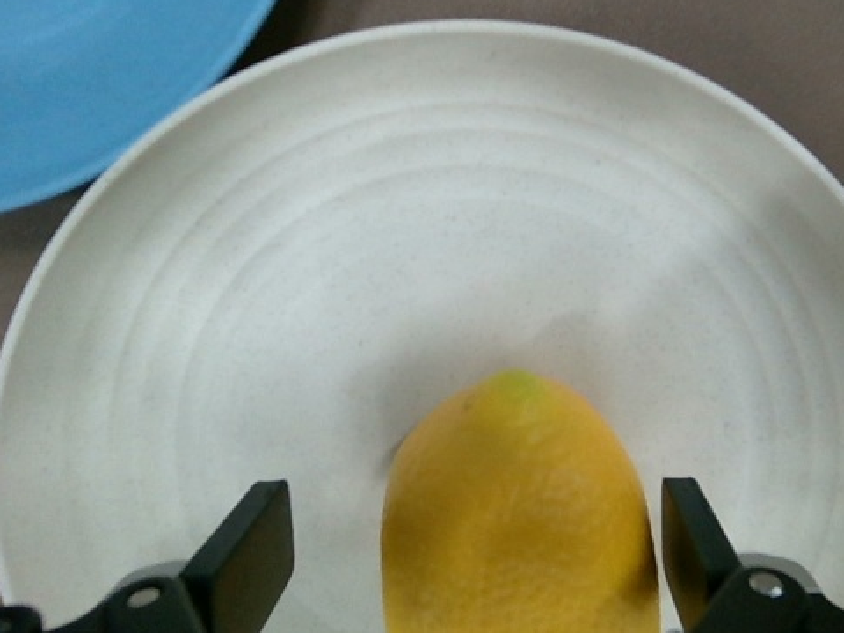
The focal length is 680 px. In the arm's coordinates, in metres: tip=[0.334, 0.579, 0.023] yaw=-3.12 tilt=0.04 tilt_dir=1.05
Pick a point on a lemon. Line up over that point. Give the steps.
Lemon: pixel (514, 530)
Where the gripper would land: (476, 494)
Error right in the picture ≈ 0.010 m
Error up in the picture ≈ 0.011 m, ignoring height (the point only appears below the landing spot because of the viewpoint)
Picture right, in the arm's axes = (cos(yaw), sin(yaw)) = (cos(-3.12), sin(-3.12)) = (-1.000, -0.022)
Picture up, in the arm's axes = (-sin(yaw), cos(yaw)) = (0.022, -1.000)
Move = error right · picture right + error up · picture up = 0.010 · (-1.000, -0.022) + 0.011 · (0.022, -1.000) = (-0.010, -0.011) m
Target = tip + move = (0.334, 0.579) + (-0.010, -0.011) = (0.324, 0.568) m
Length of the move = √((-0.010)² + (-0.011)²) = 0.015 m
Lined up already (within 0.02 m)? 0.015 < 0.02, so yes
